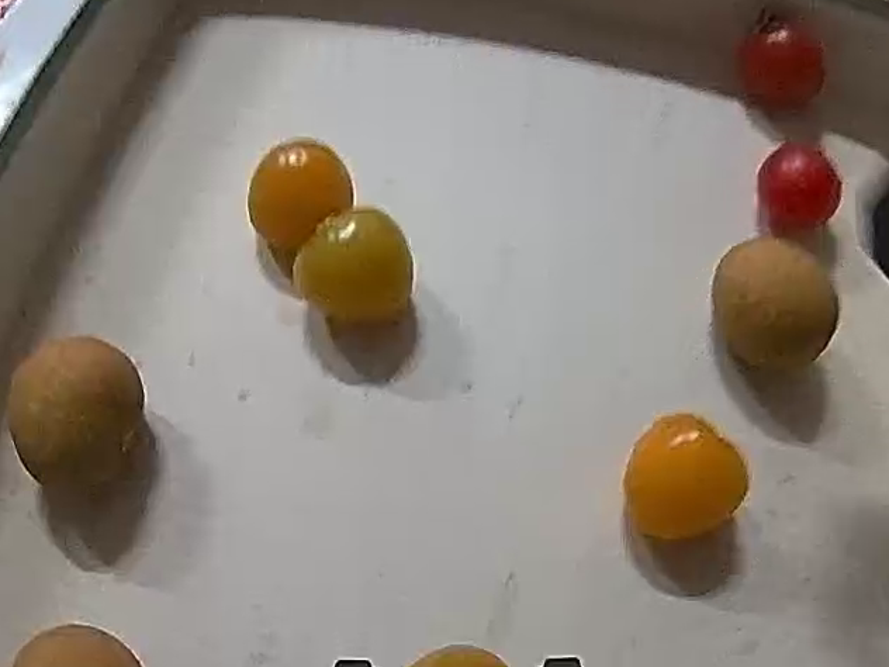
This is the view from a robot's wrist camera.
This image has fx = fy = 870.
Q1. The red cherry tomato @ (782, 62) stays where it is. Does the shallow white-lined tray @ (516, 75) need to be moved left or right to reach it?
A1. right

Q2. Is the yellow-orange tomato @ (680, 481) broader than 0.01 meters? Return a boolean.
A2. True

Q3. Across the image, toward the shallow white-lined tray @ (516, 75), which way does the yellow-orange tomato @ (680, 481) need to go? Left or right?
A3. left

Q4. In the picture, does the path from the yellow-orange tomato @ (680, 481) to the red cherry tomato @ (782, 62) go down or up?
A4. up

Q5. Assuming the yellow-orange tomato @ (680, 481) stays put, should the shallow white-lined tray @ (516, 75) be carried down or up in the picture to reach it?
A5. down

